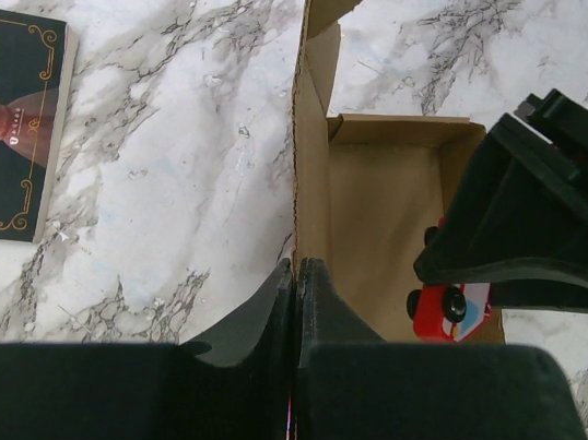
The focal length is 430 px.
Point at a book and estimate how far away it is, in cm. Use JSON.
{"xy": [19, 54], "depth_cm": 27.3}
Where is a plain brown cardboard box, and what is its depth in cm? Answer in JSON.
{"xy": [376, 176], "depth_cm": 31.7}
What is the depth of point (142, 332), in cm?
28.1
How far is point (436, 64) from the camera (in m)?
0.344
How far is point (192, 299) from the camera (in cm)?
28.9
